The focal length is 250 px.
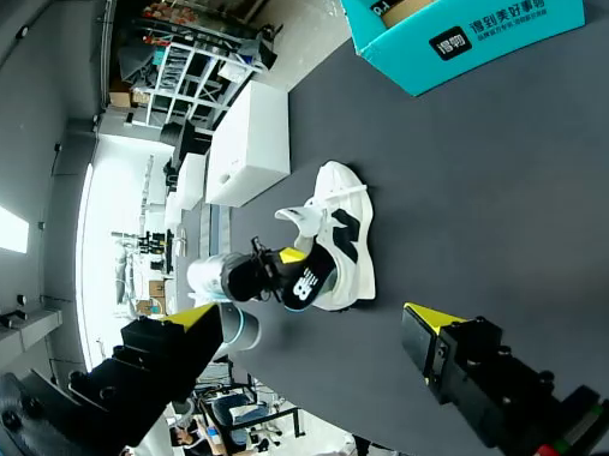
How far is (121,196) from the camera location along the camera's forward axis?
378.9 cm

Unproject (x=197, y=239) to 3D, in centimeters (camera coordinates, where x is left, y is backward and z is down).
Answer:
(72.5, -160.6, 8.3)

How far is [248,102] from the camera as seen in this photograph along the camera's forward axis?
66.8 cm

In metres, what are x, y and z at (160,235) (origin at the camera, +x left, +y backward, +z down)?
(2.325, -3.601, 0.149)

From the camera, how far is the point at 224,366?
6.403ft

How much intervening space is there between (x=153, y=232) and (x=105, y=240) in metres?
1.063

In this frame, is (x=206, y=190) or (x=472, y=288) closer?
(x=472, y=288)

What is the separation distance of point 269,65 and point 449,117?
3228 mm

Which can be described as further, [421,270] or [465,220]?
[421,270]

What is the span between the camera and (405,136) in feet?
1.330

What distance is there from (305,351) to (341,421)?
8.30 inches

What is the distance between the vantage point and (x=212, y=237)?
134.1 centimetres

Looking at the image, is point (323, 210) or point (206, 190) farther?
point (206, 190)

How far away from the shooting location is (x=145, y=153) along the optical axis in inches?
163.96

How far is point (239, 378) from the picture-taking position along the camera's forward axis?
1.794m

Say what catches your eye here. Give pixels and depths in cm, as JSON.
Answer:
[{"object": "teal shoebox", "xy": [463, 23], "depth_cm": 20.2}, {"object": "shoe", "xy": [348, 234], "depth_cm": 44.1}]

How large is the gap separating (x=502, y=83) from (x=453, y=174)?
0.586 feet

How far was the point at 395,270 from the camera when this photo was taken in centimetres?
41.1
